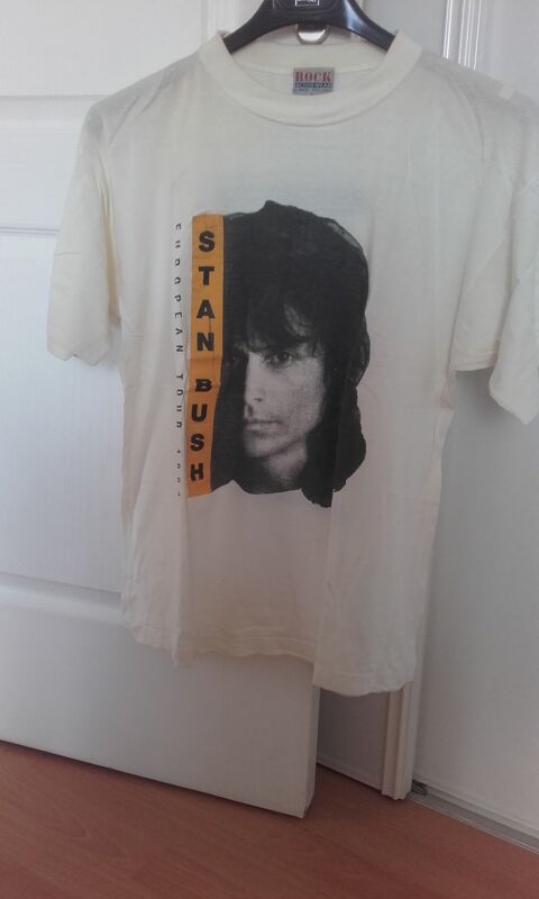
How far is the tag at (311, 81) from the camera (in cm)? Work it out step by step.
Endpoints: (292, 81), (334, 81)
Actual span ≈ 4.2 cm
Apparent span = 334 - 292 = 42 px
Focal length ≈ 750 px
Depth = focal length * actual span / apparent span = 750 * 4.2 / 42 = 75.0 cm
